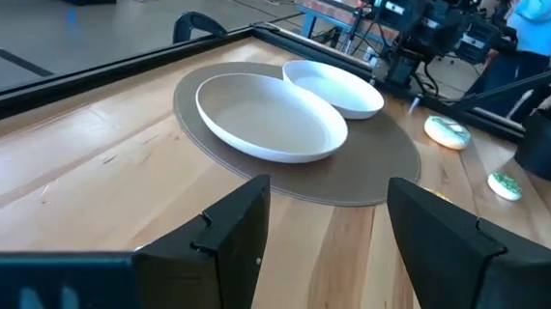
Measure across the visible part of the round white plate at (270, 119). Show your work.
Physical size ≈ 19.0 cm
Edges: (196, 94), (342, 143)
Size in pixels = √((342 - 196)² + (143 - 94)²) = 154 px
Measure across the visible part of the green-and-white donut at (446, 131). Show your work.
Physical size ≈ 8.4 cm
Edges: (425, 121), (467, 142)
Size in pixels = √((467 - 425)² + (142 - 121)²) = 47 px
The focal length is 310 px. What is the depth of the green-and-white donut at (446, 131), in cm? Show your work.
Distance = focal length × physical size / size in pixels = 310 × 8.4 / 47 = 55.4 cm
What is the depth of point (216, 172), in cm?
32.5
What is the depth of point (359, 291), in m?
0.259
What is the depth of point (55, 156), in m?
0.277
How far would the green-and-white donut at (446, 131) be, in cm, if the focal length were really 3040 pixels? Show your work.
Distance = focal length × physical size / size in pixels = 3040 × 8.4 / 47 = 543.3 cm
